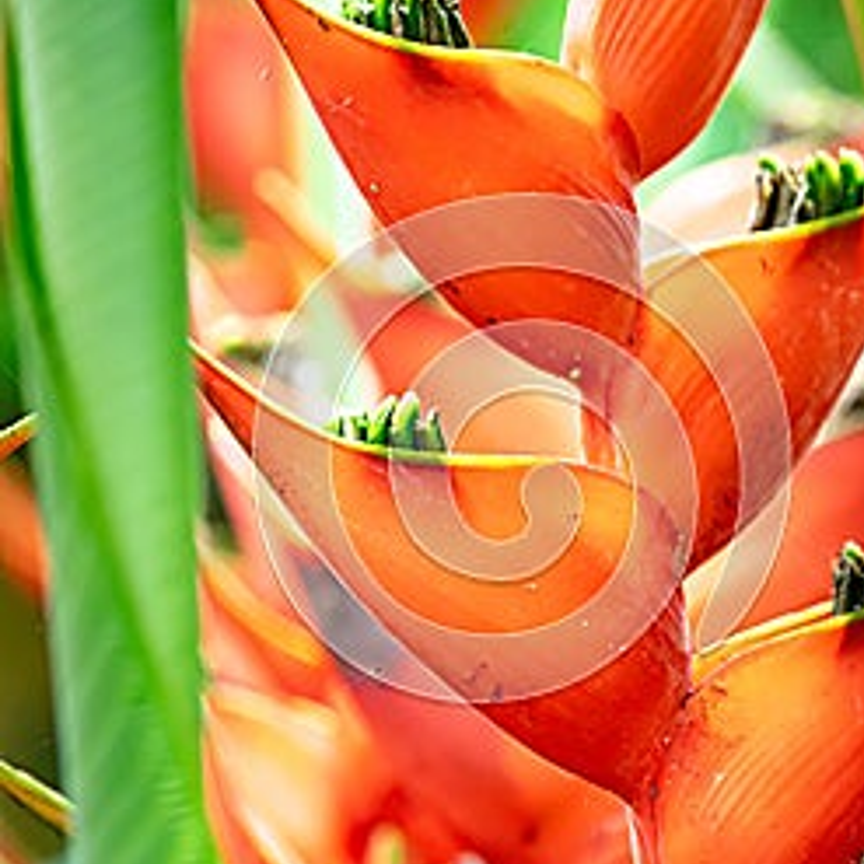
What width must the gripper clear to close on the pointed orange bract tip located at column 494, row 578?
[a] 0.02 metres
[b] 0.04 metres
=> b
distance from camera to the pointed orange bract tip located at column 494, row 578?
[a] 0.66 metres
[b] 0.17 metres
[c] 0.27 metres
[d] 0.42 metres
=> a
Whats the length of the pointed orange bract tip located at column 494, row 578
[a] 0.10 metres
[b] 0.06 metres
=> a
